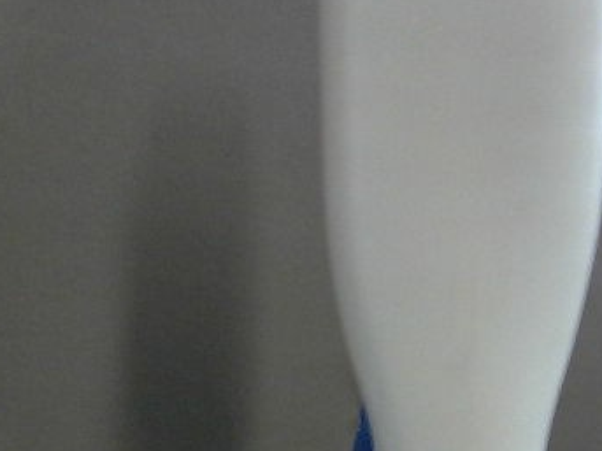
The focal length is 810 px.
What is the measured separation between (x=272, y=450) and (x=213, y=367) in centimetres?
4.9

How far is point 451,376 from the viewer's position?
0.478ft

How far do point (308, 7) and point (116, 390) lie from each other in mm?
192

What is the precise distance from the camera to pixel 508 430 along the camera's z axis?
14.8cm

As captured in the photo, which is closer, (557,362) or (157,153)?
(557,362)

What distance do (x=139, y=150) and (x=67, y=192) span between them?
0.037 m

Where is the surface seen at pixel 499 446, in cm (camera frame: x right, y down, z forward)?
(3.7, 4.1, 14.7)

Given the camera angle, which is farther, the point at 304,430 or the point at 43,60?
the point at 304,430

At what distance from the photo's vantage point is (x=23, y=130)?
362 mm

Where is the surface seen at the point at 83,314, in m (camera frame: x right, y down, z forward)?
(-0.097, 0.040, 0.374)

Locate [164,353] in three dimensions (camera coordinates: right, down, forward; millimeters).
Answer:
(-62, 59, 376)

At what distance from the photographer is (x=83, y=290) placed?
0.372m

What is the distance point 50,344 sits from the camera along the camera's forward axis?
0.376 m

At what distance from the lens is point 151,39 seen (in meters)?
0.356

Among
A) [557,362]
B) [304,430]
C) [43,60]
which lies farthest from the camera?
[304,430]

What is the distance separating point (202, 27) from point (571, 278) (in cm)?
24.1

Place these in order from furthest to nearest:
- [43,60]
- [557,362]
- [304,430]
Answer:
[304,430]
[43,60]
[557,362]

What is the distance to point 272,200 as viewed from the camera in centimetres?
36.6

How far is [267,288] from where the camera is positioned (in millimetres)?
371

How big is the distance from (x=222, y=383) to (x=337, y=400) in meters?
0.054

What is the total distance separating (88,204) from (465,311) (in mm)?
255

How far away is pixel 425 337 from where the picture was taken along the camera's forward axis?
0.146 metres
